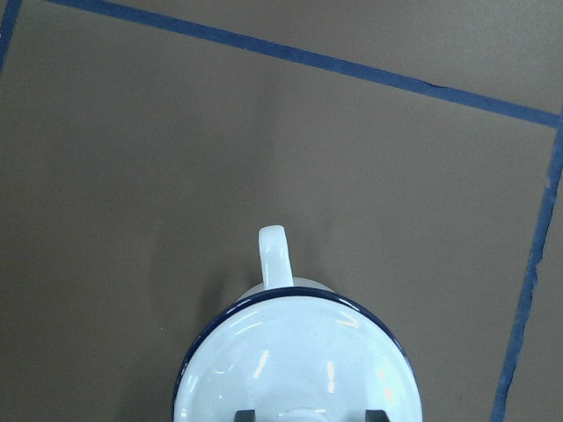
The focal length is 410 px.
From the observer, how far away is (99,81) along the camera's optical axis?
0.282 meters

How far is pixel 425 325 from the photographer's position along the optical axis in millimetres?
278

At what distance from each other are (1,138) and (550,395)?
1.363ft

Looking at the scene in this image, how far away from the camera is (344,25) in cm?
28.5

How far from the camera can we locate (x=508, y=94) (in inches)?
11.20

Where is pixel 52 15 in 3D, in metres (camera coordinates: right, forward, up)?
(-0.160, 0.284, 0.138)

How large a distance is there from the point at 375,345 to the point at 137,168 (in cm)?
19.6

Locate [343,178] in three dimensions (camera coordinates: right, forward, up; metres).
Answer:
(0.042, 0.281, 0.024)

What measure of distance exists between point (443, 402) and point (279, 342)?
17.2 cm

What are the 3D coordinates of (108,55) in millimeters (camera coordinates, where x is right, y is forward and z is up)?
(-120, 283, 109)

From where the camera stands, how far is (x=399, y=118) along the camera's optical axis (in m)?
0.283

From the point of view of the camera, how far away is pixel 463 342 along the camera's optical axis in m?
0.278

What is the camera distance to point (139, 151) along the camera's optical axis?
281 millimetres

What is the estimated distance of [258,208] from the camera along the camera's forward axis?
0.919 ft

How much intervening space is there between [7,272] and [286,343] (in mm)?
217

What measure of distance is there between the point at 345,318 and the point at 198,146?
0.165m

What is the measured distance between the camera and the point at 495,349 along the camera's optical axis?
278 millimetres

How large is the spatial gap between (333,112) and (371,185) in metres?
0.057
